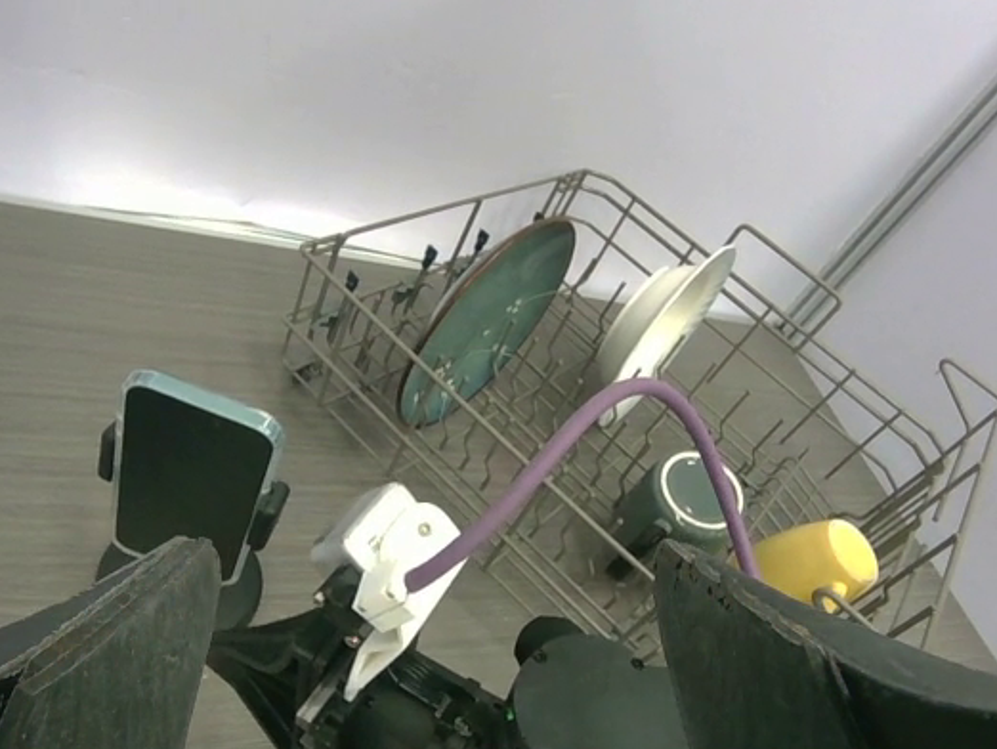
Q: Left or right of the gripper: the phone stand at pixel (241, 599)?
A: I'd say left.
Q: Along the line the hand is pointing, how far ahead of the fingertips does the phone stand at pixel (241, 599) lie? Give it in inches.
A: Looks like 7.4 in.
